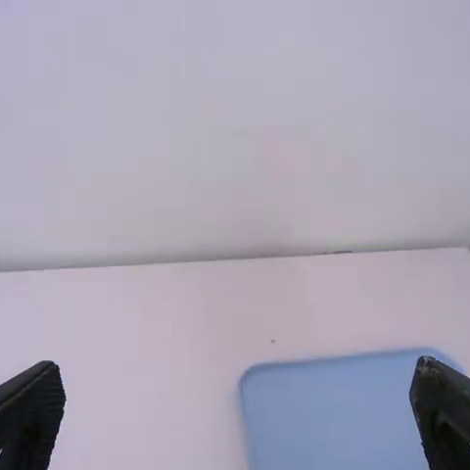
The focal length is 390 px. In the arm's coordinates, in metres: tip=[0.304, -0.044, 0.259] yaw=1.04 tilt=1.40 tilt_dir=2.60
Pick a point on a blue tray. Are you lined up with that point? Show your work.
Blue tray: at (341, 411)
Spot straight below the gripper: below the picture
Error right in the picture: about 0.134 m
Error up in the picture: about 0.168 m
Picture right, in the arm's axes = (cos(yaw), sin(yaw)) = (cos(1.04), sin(1.04)) = (0.506, 0.862)
Picture up, in the arm's axes = (-sin(yaw), cos(yaw)) = (-0.862, 0.506)
Move = error right * picture right + error up * picture up = 0.134 * (0.506, 0.862) + 0.168 * (-0.862, 0.506) = (-0.077, 0.201) m
Goal = tip + move = (0.304, -0.044) + (-0.077, 0.201) = (0.227, 0.157) m
Length of the move = sqrt((-0.077)^2 + 0.201^2) = 0.215 m
Lined up (within 0.02 m)? 0.215 >= 0.02, so no
